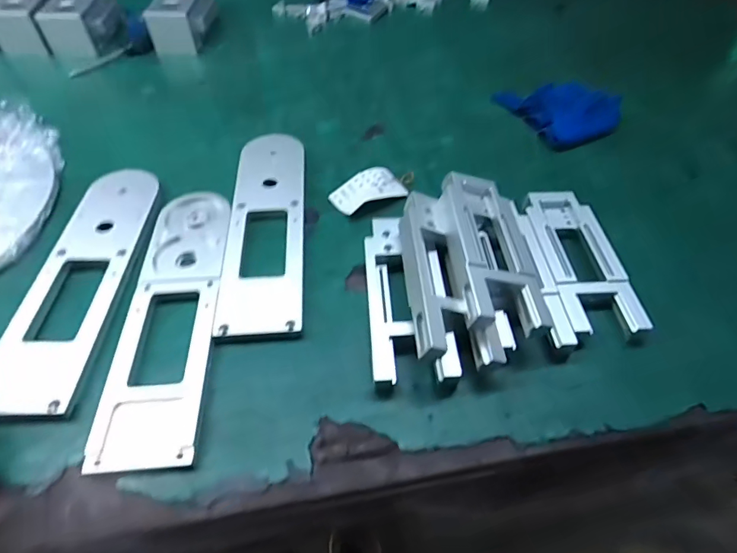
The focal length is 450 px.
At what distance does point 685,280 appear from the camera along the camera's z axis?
70.6 cm

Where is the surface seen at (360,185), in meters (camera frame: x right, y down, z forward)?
(-0.009, -0.108, 0.535)

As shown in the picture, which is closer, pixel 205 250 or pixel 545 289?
pixel 545 289

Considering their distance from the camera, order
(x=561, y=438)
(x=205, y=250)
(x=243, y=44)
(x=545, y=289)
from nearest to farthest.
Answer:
(x=561, y=438) → (x=545, y=289) → (x=205, y=250) → (x=243, y=44)

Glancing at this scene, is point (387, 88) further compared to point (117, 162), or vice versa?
point (387, 88)

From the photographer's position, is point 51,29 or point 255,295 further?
point 51,29

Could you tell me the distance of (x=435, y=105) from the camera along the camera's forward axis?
2.113 feet

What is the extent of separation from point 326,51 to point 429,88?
192mm

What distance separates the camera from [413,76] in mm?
692

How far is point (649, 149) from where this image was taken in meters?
0.72

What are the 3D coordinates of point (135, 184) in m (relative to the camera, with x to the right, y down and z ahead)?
(-0.272, -0.107, 0.527)

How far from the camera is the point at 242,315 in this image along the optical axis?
42.1cm

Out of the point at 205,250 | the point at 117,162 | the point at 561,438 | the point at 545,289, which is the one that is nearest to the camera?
the point at 561,438

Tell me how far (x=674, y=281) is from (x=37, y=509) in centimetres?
85.0

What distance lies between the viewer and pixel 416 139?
0.59 m

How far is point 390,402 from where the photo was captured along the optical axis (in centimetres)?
38.0

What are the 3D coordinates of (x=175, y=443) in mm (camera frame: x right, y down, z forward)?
(-147, 127, 344)

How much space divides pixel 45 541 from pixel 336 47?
730 mm

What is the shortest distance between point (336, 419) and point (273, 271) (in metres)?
0.16

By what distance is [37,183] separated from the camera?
1.718 ft

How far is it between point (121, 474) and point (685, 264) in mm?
779

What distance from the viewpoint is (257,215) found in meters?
0.50

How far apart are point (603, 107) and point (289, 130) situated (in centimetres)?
41.1
